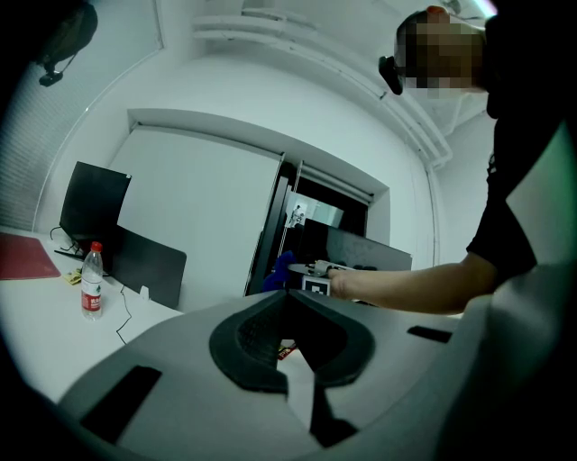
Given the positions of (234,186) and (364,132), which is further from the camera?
(364,132)

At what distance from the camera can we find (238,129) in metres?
0.707

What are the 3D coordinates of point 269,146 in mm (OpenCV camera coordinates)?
(-116, -532, 823)

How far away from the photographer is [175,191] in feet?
2.063

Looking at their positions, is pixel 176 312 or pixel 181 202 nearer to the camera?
pixel 176 312

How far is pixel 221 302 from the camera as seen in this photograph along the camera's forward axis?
62.5 centimetres

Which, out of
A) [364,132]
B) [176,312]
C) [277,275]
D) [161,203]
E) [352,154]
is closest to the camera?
[277,275]

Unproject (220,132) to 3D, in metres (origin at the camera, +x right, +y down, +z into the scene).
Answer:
(-0.436, -0.618, 0.740)

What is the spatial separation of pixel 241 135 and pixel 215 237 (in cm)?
65.7

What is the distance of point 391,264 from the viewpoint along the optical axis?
471 millimetres

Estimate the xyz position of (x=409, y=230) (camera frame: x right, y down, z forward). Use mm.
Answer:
(1064, 43, 935)

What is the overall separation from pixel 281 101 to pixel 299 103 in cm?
14.3

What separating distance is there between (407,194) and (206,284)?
1710 millimetres

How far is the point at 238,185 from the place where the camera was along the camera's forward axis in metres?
0.744

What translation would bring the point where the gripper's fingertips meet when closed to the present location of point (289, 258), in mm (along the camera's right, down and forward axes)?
(0, 29, 225)

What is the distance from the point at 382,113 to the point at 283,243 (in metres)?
1.881

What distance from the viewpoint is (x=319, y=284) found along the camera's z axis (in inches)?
8.39

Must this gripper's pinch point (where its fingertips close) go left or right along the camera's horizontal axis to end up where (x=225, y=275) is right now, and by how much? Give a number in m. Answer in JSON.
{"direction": "left", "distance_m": 0.326}

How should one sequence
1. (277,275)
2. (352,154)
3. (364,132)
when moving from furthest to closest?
(364,132), (352,154), (277,275)

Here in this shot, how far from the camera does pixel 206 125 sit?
0.684 metres

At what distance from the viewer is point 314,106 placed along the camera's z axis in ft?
2.808

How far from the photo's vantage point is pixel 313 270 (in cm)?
27.4

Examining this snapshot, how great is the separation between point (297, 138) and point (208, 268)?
0.895m

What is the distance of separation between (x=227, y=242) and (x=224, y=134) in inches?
27.84

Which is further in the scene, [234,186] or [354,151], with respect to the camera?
[354,151]

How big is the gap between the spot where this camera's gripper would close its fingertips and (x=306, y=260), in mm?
270

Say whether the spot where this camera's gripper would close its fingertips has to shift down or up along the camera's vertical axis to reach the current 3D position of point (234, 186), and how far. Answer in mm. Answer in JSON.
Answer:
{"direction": "up", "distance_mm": 280}
